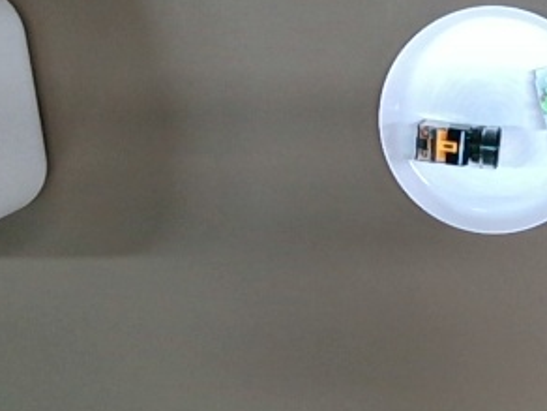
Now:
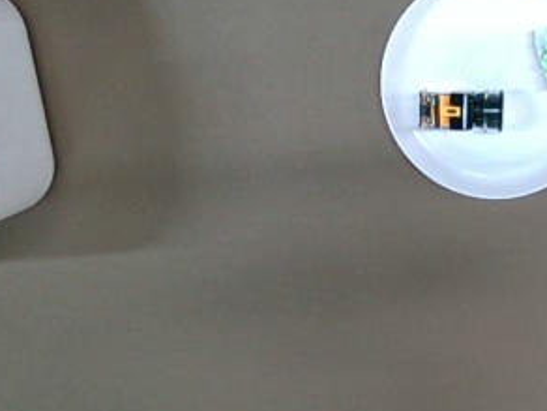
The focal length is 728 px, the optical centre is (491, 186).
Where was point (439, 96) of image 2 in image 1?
[436, 130]
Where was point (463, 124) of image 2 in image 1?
[459, 160]
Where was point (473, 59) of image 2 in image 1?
[472, 93]
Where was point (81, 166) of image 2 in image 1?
[74, 170]
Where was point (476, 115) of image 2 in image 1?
[473, 151]
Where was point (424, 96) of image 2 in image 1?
[421, 129]
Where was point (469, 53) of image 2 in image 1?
[469, 87]
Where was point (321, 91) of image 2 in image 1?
[319, 113]
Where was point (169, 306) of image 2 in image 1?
[155, 314]
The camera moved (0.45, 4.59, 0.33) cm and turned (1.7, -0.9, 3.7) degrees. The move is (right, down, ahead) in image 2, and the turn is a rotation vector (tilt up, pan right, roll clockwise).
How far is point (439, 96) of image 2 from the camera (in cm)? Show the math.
Same point in image 1: (436, 130)
Lens distortion: small
Corrected for the turn = (436, 130) rotated by (-1.7, 0.9, -3.7) degrees = (445, 155)
Disparity in y = 155 - 96 = 59 px
Pixels from centre = 155 - 186 = -31 px
Depth = (focal length * move down - pixels from centre * move ahead) / disparity = (728 * 4.59 - (-31) * 0.33) / 59 = (3341.52 - (-10.23)) / 59 = 3351.75 / 59 = 56.8 cm
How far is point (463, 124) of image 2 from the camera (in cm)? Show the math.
Same point in image 1: (459, 160)
Lens distortion: small
Corrected for the turn = (459, 160) rotated by (-1.7, 0.9, -3.7) degrees = (470, 183)
Disparity in y = 183 - 124 = 59 px
Pixels from centre = 183 - 186 = -3 px
Depth = (focal length * move down - pixels from centre * move ahead) / disparity = (728 * 4.59 - (-3) * 0.33) / 59 = (3341.52 - (-0.99)) / 59 = 3342.51 / 59 = 56.7 cm
